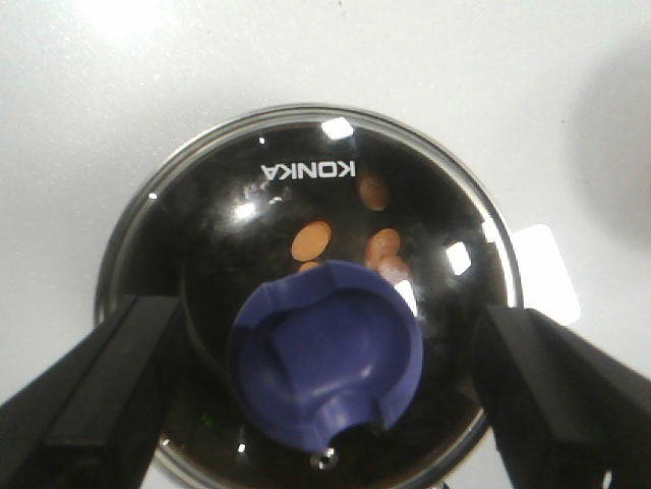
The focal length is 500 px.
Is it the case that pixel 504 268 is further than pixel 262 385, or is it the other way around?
pixel 504 268

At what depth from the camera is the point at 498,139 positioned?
11.75 inches

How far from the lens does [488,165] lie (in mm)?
299

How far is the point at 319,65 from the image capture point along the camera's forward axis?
290mm

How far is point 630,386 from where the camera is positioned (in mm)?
75

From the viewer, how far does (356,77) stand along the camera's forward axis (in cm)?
29.2

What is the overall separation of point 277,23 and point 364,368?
20.8 centimetres

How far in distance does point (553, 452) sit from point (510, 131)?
0.254 meters

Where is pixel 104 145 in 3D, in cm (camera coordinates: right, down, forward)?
(-12.5, -4.3, 28.3)

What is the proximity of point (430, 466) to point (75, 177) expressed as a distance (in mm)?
236

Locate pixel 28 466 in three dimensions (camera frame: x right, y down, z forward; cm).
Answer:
(-3.9, 3.2, 6.5)

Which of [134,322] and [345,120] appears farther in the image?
[345,120]

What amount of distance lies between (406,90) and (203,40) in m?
0.120

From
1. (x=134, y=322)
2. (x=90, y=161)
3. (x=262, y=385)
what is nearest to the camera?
(x=134, y=322)

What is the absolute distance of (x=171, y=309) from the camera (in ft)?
0.329

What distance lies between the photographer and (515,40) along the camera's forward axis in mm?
296

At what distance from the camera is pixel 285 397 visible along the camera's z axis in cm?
15.8

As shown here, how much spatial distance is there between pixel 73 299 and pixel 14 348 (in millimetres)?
44

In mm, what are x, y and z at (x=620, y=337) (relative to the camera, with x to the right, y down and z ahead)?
(181, 71, 309)

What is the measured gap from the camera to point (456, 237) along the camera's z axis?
0.207 meters

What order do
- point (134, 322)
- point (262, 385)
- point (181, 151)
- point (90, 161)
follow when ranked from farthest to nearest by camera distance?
1. point (90, 161)
2. point (181, 151)
3. point (262, 385)
4. point (134, 322)

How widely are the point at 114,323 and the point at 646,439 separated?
0.289 feet

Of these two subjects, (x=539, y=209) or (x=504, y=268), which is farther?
(x=539, y=209)
